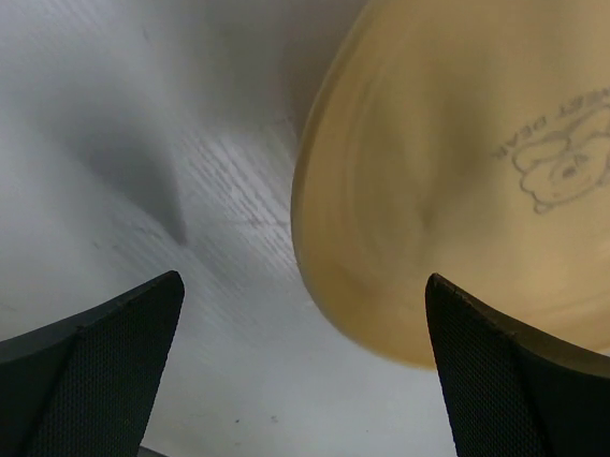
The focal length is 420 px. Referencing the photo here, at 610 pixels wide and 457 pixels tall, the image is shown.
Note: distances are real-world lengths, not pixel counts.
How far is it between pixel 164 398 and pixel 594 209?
0.22 m

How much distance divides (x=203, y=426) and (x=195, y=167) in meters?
0.18

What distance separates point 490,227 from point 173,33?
126 millimetres

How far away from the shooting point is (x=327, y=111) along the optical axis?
11.7 centimetres

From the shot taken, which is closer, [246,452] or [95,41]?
[95,41]

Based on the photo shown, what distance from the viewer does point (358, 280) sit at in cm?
15.9

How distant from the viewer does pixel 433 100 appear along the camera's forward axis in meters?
0.12

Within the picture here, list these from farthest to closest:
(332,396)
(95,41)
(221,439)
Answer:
(221,439) → (332,396) → (95,41)

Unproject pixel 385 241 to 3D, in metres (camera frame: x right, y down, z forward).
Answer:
(0.030, 0.005, 0.156)

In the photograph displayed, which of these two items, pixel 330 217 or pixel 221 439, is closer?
pixel 330 217

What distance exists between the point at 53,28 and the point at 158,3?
0.089ft

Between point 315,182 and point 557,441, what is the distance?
3.49 inches

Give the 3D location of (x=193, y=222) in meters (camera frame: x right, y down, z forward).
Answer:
(-0.039, -0.002, 0.149)

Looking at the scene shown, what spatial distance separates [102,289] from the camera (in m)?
0.17

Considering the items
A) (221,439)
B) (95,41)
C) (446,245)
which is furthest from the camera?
(221,439)

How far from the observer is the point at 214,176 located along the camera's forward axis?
13.7cm

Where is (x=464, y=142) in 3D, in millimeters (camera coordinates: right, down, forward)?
(51, -28, 134)

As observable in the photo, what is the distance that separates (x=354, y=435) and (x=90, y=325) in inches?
9.21

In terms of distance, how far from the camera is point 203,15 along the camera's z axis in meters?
0.11

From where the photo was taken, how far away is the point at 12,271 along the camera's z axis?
0.515 feet

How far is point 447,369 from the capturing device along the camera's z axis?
12.0 centimetres

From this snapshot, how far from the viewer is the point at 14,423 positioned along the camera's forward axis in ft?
0.23

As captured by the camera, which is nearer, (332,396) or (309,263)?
(309,263)
